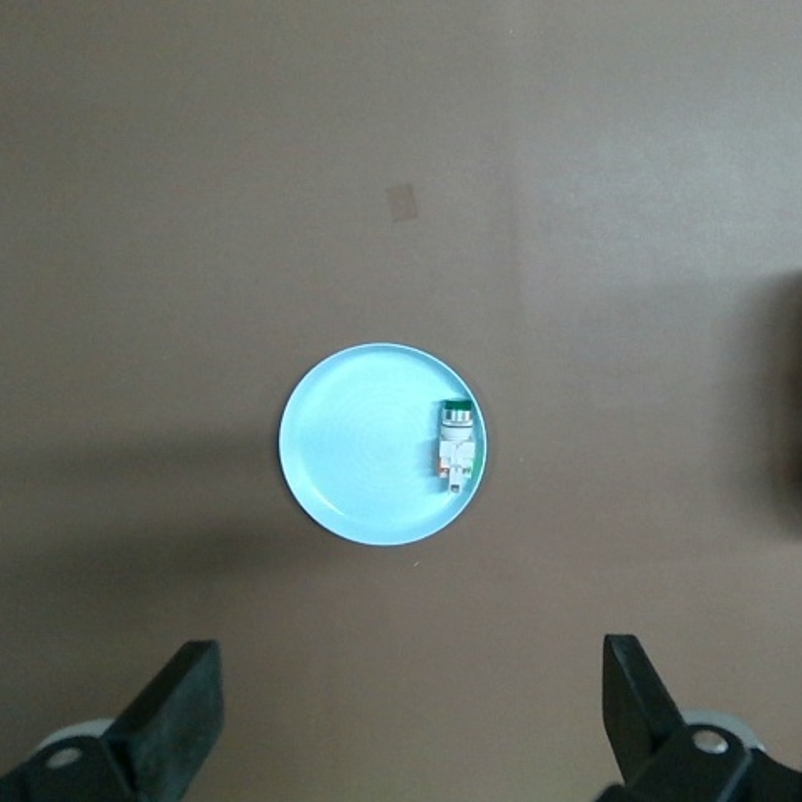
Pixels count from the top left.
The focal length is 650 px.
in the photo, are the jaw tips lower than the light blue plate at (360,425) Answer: yes
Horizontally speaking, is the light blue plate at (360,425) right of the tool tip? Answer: no
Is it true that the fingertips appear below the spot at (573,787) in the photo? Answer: no
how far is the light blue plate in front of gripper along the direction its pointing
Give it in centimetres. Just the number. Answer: 42.7
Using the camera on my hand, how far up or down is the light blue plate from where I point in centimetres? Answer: up by 0.9
